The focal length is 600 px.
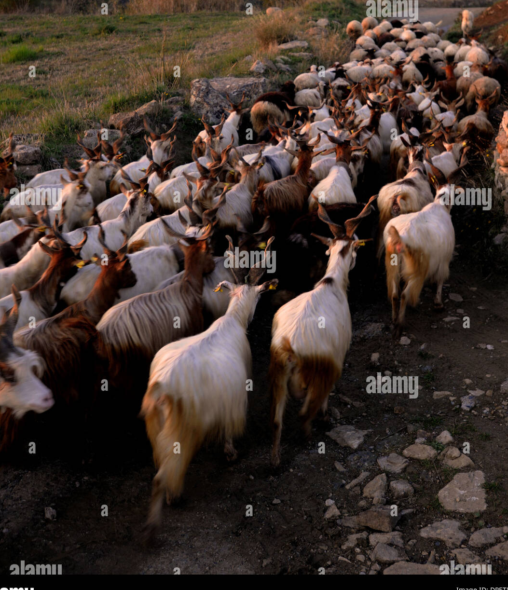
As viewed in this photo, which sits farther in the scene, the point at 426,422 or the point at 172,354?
the point at 426,422

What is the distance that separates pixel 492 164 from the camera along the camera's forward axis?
6.74 m

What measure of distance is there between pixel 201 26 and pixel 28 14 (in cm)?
649

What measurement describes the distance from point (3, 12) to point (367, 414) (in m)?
21.0

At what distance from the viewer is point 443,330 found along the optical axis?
5.44 m

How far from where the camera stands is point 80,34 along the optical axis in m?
15.9

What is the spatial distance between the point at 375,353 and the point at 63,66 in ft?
35.4

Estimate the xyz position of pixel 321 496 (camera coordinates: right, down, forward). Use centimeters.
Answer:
(43, 129, 387)

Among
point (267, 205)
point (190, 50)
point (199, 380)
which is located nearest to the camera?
point (199, 380)

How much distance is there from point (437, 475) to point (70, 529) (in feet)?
7.65

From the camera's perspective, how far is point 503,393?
4.58m

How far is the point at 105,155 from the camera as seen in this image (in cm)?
739

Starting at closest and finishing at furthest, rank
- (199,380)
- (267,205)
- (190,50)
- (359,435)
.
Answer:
(199,380) < (359,435) < (267,205) < (190,50)

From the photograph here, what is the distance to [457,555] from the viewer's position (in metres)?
3.34

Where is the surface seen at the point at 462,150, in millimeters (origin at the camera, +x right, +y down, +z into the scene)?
(2626, -1818, 7542)

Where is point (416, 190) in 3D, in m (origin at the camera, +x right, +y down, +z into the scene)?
(1.67, -1.08, 6.17)

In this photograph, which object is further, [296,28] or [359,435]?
[296,28]

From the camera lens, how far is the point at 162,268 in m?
5.04

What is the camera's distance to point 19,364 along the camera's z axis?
3.20 m

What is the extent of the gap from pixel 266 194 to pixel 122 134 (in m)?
2.80

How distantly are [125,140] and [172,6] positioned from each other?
12753 mm

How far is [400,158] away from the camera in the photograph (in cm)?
741

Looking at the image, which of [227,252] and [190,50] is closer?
[227,252]
